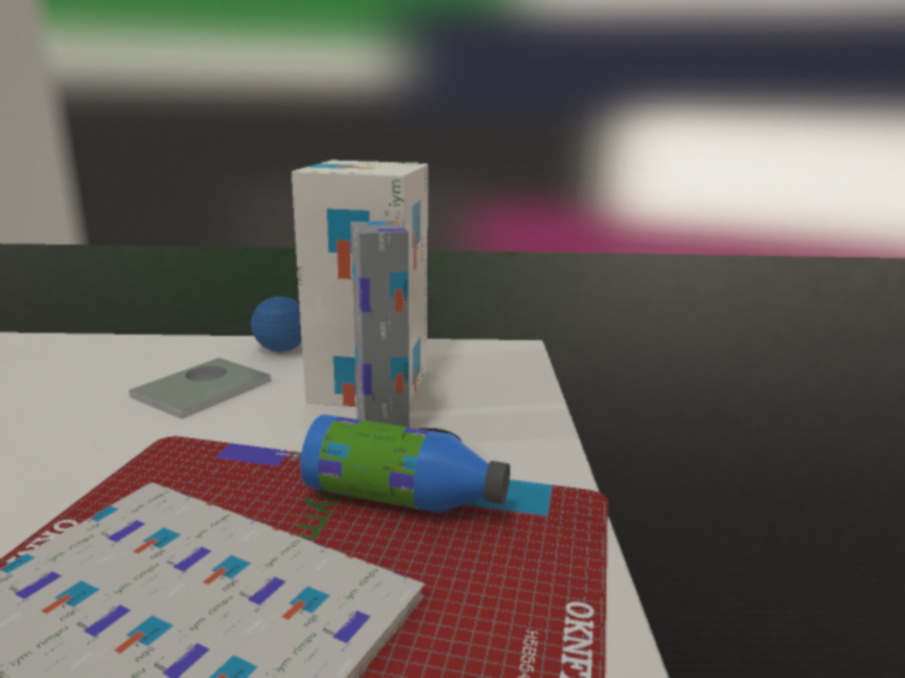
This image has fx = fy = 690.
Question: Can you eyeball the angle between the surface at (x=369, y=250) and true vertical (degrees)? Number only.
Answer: 0

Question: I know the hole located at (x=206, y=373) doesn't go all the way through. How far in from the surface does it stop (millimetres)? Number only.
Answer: 7

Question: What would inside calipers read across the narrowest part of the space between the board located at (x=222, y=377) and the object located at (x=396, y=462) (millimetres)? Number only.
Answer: 180

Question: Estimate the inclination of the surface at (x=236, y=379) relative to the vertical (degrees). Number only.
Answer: 89

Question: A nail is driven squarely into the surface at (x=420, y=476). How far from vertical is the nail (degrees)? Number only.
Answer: 69

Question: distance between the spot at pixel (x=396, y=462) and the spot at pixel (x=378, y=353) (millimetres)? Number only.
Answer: 120

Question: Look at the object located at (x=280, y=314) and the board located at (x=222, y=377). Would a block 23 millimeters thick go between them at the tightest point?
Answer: Yes

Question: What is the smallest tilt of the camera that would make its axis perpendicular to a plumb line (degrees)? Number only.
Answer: 20

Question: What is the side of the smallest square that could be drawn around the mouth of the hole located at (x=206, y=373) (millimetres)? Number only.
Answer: 43

